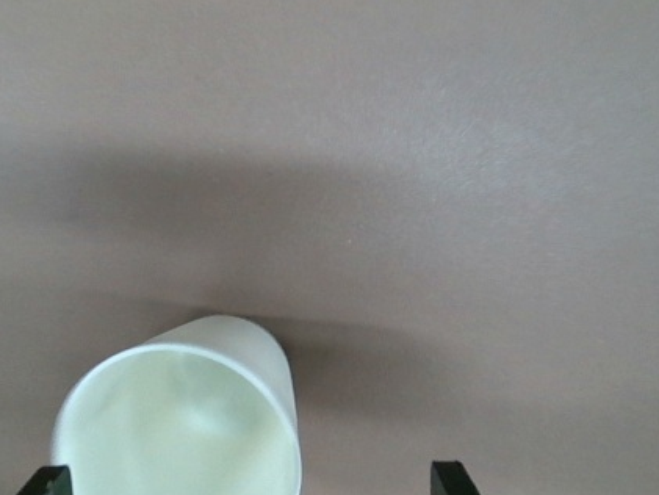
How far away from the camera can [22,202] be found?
25.2 centimetres

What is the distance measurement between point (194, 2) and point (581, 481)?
0.834 ft

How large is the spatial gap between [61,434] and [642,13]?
0.256 metres

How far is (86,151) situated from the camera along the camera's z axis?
0.249 metres

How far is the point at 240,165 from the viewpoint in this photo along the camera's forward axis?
9.75 inches

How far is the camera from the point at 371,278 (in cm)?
25.2

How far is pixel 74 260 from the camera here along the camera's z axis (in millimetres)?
254

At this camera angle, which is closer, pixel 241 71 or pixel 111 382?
pixel 111 382

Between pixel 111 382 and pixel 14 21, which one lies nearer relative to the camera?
pixel 111 382

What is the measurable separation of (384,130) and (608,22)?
0.094m

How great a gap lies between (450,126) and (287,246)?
81 mm

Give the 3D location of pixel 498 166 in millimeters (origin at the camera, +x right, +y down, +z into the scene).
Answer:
(67, -32, 245)

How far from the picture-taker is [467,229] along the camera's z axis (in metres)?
0.248

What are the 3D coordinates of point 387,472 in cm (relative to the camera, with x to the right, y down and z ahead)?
(2.5, 9.6, 26.1)

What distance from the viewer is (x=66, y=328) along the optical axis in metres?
0.258

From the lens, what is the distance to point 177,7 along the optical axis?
0.791 ft

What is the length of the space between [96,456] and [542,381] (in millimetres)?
175

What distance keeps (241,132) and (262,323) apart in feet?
0.262

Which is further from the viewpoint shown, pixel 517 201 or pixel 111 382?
pixel 517 201

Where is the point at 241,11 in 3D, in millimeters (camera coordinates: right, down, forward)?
(-35, -94, 241)

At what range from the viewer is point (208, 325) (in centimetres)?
23.5
